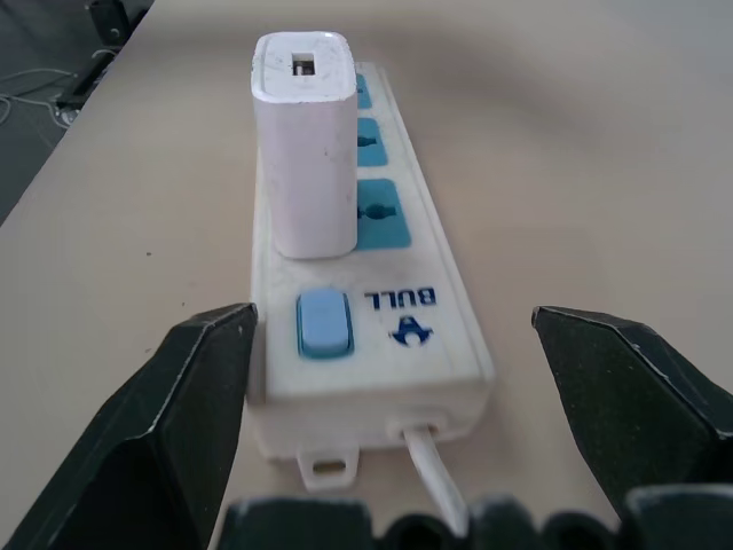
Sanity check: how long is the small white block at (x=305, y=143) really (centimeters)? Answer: 5.9
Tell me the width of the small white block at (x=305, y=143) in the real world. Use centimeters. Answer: 2.2
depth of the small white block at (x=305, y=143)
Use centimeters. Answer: 10.0
